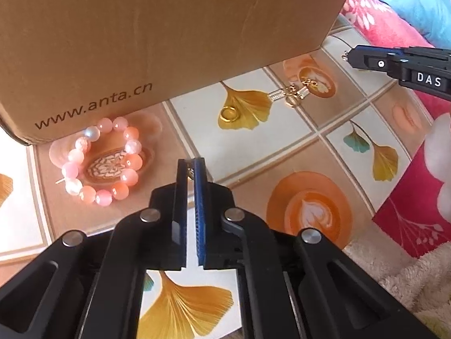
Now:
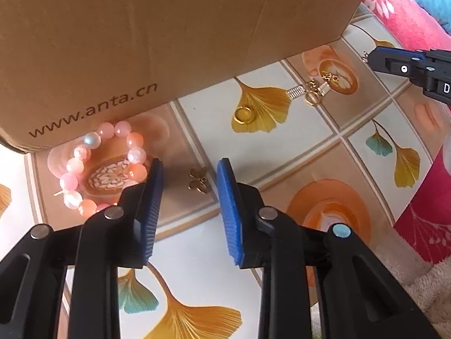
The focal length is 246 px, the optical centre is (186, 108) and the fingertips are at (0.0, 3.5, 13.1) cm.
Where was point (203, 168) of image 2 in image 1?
[192, 159]
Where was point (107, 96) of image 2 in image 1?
[108, 93]
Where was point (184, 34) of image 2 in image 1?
[179, 39]
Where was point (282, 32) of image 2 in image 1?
[264, 41]
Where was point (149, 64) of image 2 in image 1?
[147, 65]
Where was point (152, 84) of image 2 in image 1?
[148, 84]
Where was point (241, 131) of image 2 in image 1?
[226, 128]
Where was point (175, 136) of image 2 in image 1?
[168, 131]
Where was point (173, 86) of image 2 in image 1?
[167, 86]
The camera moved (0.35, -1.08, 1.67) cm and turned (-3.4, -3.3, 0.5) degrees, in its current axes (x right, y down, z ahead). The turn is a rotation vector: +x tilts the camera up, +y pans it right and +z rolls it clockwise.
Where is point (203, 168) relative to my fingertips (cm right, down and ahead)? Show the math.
Same point in image 1: (192, 159)
Lens distortion: small
Corrected for the turn = (192, 159) rotated by (3.4, 3.3, -0.5) degrees = (206, 144)
Disparity in y = 144 − 168 = -24 px
Pixels from centre = 144 − 108 = 36 px
Depth = (focal length × move down − pixels from centre × move ahead) / disparity = (246 × (-1.08) − 36 × 1.67) / (-24) = (-265.68 − 60.12) / (-24) = -325.8 / (-24) = 13.6 cm
Right of the camera = (x − centre x) × depth / focal length = (203 − 186) × 13.6 / 246 = 0.9 cm
Down from the camera = (y − centre y) × depth / focal length = (168 − 108) × 13.6 / 246 = 3.3 cm
From the fingertips = (right, down, depth) − fingertips = (0.9, 3.3, 13.6) − (0.0, 3.5, 13.1) = (0.9, -0.2, 0.5) cm
Between the fingers? maybe
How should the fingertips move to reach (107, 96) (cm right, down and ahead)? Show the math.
Same point in image 1: (108, 93)
Lens distortion: small
Corrected for the turn = (108, 93) rotated by (3.4, 3.3, -0.5) degrees = (123, 79)
Disparity in y = 79 − 96 = -17 px
Pixels from centre = 79 − 108 = -29 px
Depth = (focal length × move down − pixels from centre × move ahead) / disparity = (246 × (-1.08) − (-29) × 1.67) / (-17) = (-265.68 − (-48.43)) / (-17) = -217.25 / (-17) = 12.8 cm
Right of the camera ≈ -4.3 cm
Down from the camera ≈ -0.7 cm
From the fingertips = (right, down, depth) − fingertips = (-4.3, -0.7, 12.8) − (0.0, 3.5, 13.1) = (-4.3, -4.2, -0.3) cm
Between the fingers? no
